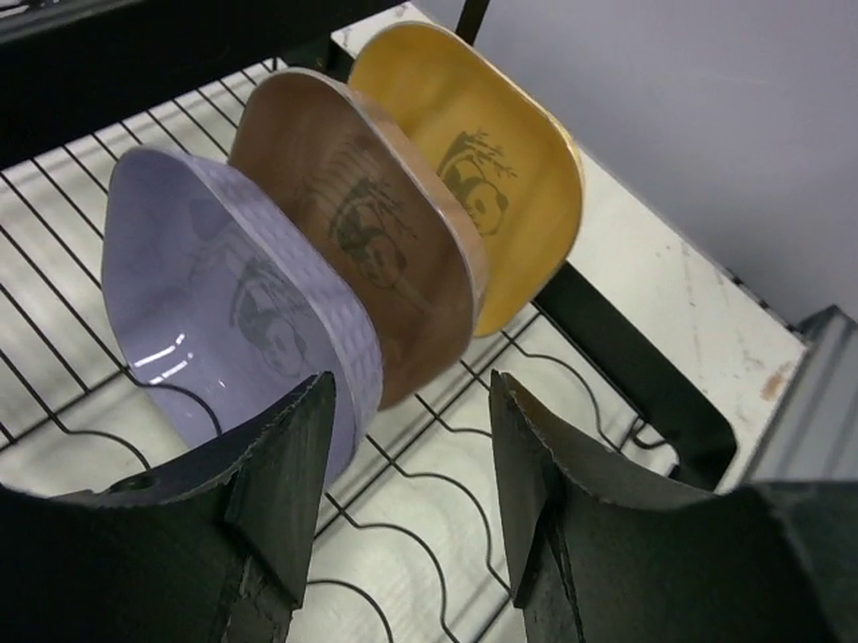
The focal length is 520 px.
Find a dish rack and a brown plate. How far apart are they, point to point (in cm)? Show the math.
Dish rack: pixel (409, 568), depth ≈ 26.4 cm
Brown plate: pixel (323, 150), depth ≈ 24.6 cm
Difference in the image plane ≈ 21.0 cm
Depth difference = 26.4 − 24.6 = 1.8 cm
Total distance = √(difference in the image plane² + depth difference²) = √(21.0² + 1.8²) = 21.1 cm
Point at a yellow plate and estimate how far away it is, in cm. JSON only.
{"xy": [499, 150], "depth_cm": 26.6}
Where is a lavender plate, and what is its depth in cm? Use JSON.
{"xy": [228, 308], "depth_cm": 24.4}
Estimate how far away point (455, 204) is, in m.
0.199
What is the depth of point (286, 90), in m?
0.214
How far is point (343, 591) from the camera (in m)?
0.252
